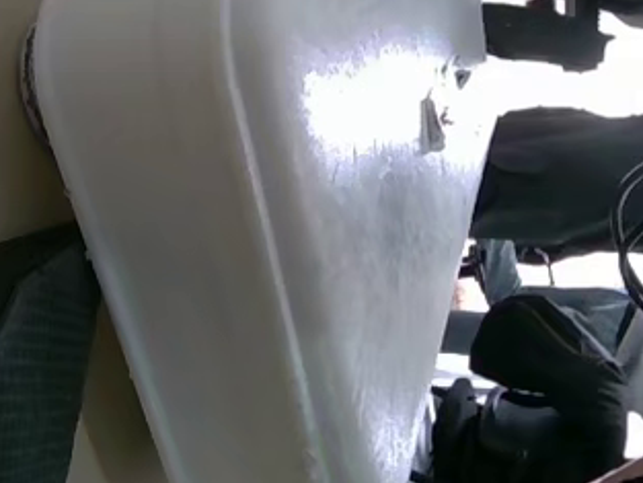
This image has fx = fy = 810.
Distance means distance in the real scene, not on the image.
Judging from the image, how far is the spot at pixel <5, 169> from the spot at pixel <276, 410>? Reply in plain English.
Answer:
The distance is about 4.1 cm.
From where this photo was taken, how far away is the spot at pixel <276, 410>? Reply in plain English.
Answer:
I'd say 8.7 cm.
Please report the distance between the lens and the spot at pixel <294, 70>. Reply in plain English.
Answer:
It's roughly 7.6 cm from the lens.
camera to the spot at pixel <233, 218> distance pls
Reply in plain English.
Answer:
That's 7.7 cm.
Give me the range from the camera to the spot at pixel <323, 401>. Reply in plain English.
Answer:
It's about 8.7 cm away.
